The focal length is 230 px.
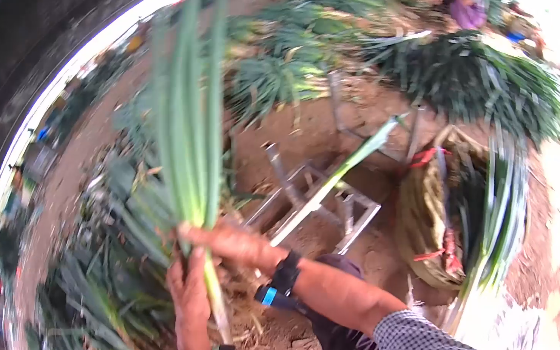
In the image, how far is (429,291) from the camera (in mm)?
680

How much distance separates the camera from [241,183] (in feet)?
3.902

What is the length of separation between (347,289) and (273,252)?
0.130 metres

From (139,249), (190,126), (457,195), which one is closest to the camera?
(190,126)

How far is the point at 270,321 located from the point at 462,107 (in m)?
1.475

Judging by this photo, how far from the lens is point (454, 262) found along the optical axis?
22.98 inches

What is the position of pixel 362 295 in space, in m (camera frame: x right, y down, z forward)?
(0.125, 0.180, 0.299)

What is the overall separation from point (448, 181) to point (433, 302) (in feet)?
1.579

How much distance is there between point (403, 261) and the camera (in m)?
0.762

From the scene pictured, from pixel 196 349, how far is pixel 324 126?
1128mm

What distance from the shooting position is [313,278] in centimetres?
32.9

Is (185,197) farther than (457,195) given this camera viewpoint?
No

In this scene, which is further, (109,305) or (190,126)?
(109,305)

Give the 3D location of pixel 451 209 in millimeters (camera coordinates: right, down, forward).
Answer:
(604, 104, 651)

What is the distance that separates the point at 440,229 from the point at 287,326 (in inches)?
26.06

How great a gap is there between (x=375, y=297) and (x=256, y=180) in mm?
937

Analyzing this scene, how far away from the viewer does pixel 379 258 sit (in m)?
0.827

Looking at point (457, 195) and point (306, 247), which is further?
point (306, 247)

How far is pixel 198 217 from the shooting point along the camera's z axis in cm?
34.4

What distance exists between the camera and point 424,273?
0.669m

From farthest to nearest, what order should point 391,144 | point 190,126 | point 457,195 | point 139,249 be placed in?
point 391,144 > point 139,249 > point 457,195 > point 190,126

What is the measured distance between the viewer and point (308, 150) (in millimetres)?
1200

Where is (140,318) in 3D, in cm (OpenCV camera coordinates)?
(-58.3, 55.9, 68.6)
